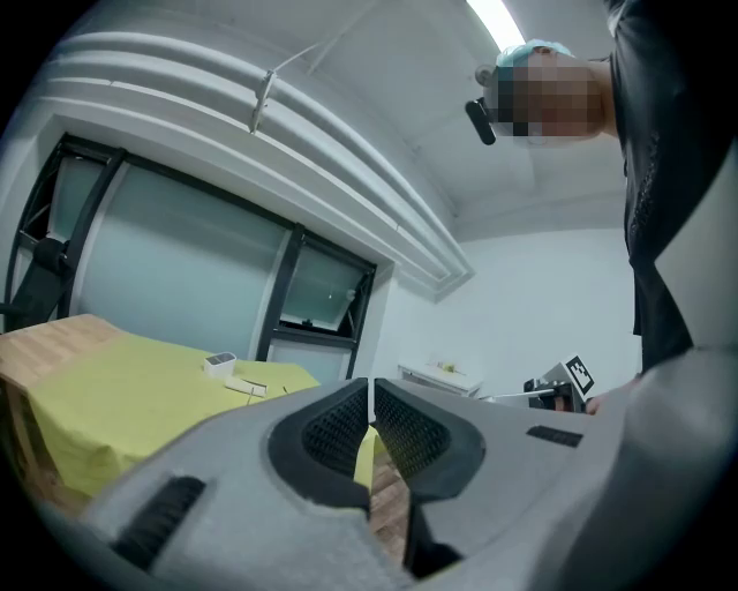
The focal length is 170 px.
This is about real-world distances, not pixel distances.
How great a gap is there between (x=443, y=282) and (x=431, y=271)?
0.281 metres

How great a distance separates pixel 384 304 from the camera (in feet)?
5.524

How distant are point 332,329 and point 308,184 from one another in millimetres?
1440

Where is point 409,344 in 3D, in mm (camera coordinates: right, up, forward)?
(480, -594, 1940)

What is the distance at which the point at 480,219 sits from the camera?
2.121 meters

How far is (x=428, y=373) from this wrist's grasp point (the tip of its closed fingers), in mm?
1754

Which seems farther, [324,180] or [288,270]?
[288,270]

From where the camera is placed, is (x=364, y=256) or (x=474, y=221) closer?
(x=364, y=256)

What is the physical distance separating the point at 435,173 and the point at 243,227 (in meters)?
2.424

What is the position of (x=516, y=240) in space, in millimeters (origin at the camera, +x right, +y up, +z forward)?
(1788, 639, 1691)

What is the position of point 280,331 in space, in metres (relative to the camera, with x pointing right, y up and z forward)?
(-0.691, -0.305, 1.273)

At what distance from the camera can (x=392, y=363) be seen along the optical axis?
174.2 cm

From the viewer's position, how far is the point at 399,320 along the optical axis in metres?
1.797

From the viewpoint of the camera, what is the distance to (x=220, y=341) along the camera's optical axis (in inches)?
40.96

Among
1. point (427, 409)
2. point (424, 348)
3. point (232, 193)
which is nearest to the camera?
point (427, 409)

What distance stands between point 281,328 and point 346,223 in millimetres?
992

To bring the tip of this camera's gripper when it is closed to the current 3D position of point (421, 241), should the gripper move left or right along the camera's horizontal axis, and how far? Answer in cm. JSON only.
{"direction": "right", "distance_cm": 51.0}

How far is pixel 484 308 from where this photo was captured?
5.938ft

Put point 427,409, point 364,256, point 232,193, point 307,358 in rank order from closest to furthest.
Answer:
1. point 427,409
2. point 232,193
3. point 307,358
4. point 364,256

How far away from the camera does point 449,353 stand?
196.8cm

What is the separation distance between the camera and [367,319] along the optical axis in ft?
5.870

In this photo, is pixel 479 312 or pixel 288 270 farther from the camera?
pixel 479 312

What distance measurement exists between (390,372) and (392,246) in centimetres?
130.5

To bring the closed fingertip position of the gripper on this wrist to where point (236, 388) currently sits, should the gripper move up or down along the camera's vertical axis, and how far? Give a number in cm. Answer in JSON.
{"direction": "down", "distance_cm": 31.3}

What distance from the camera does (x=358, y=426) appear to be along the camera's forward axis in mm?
88

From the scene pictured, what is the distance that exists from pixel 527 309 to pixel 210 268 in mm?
2860

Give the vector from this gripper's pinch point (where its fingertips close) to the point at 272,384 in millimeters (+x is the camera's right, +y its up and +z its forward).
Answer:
(-449, -370, 580)
